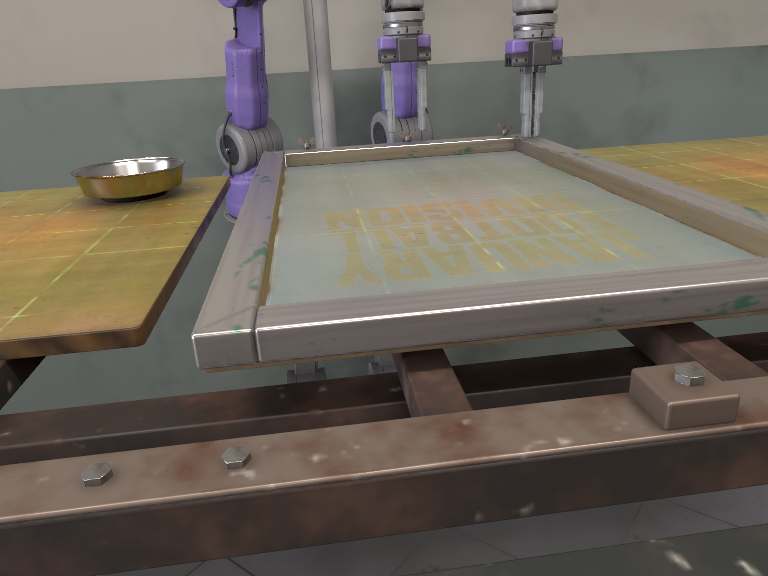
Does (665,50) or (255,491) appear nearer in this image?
(255,491)

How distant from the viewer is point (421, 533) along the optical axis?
1.534 meters

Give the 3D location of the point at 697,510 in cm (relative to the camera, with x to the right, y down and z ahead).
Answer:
(80.5, 57.2, 155.9)

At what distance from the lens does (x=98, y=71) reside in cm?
155.9

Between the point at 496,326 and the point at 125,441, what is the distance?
0.245 metres

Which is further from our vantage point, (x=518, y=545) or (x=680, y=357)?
(x=518, y=545)

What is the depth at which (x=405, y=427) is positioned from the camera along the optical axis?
0.304 m

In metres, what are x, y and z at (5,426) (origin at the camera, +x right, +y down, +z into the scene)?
(-0.248, 0.091, 0.398)

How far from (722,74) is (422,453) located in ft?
6.251

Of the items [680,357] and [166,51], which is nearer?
[680,357]

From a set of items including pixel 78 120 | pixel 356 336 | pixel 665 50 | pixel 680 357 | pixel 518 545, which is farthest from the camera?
pixel 665 50

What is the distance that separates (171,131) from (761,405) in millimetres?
1601

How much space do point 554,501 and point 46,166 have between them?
1.708m

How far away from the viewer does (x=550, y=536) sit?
150.2cm

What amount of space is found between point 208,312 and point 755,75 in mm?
1956

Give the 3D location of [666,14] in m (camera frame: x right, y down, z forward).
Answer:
(0.787, -0.762, 1.690)

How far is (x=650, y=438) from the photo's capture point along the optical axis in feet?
0.941

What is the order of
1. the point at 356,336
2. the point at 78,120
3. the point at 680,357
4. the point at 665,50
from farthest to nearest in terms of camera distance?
the point at 665,50 → the point at 78,120 → the point at 680,357 → the point at 356,336

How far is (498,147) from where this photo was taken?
1025 mm

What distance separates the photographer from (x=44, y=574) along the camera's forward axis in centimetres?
27.0

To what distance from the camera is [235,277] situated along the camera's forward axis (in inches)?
17.03

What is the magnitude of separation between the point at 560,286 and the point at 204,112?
145.2 cm

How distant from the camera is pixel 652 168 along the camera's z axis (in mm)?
855
